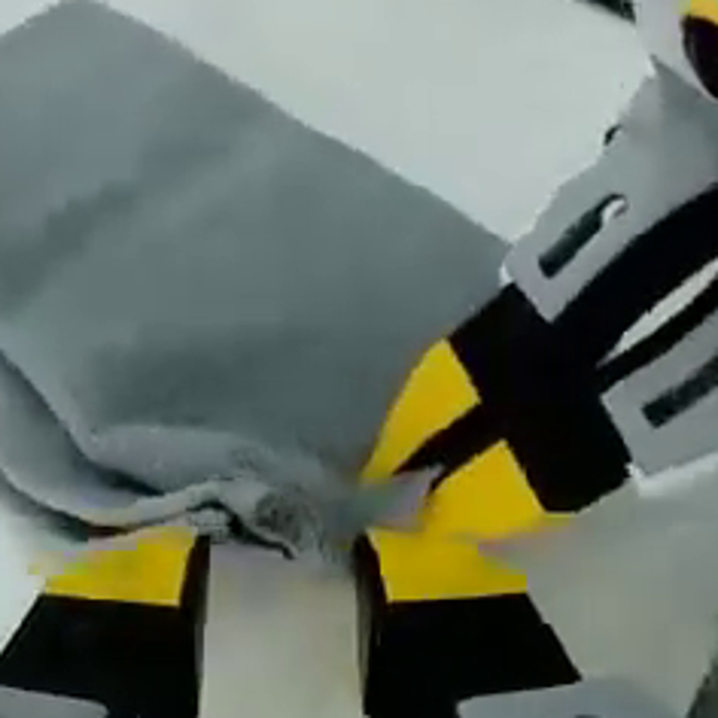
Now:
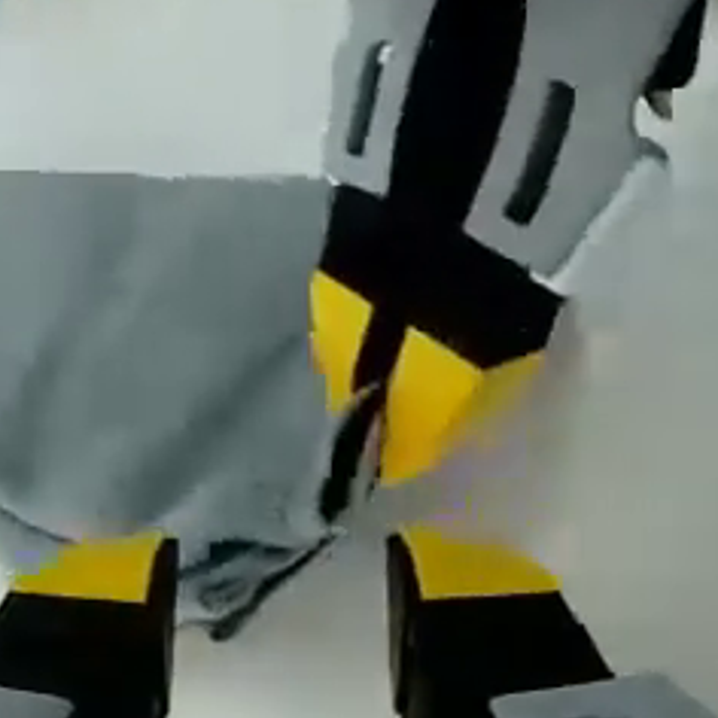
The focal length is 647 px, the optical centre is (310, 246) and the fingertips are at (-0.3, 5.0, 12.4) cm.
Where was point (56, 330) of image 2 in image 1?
[112, 189]
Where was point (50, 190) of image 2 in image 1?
[169, 61]
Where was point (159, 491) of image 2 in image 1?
[143, 401]
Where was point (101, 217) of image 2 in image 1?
[205, 113]
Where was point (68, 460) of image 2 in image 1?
[64, 312]
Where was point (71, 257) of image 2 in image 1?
[157, 131]
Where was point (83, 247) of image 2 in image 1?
[174, 130]
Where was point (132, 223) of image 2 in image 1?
[235, 136]
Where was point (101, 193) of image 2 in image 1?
[215, 91]
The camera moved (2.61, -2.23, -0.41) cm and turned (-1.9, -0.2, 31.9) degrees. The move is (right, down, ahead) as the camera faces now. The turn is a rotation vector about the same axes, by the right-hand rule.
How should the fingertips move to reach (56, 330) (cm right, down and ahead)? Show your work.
Match in image 1: (112, 189)
Lens distortion: too large to triangulate
Depth ≈ 25.8 cm
Right of the camera ≈ -10.8 cm
Down from the camera ≈ 3.5 cm
Offset = (right, down, depth) - fingertips = (-10.8, 3.5, 25.8) - (-0.3, 5.0, 12.4) = (-10.5, -1.5, 13.4) cm
Between the fingers? no
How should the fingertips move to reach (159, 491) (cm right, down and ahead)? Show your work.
Match in image 1: (143, 401)
Lens distortion: too large to triangulate
Depth ≈ 20.0 cm
Right of the camera ≈ -5.0 cm
Down from the camera ≈ 8.1 cm
Offset = (right, down, depth) - fingertips = (-5.0, 8.1, 20.0) - (-0.3, 5.0, 12.4) = (-4.7, 3.1, 7.6) cm
Between the fingers? no
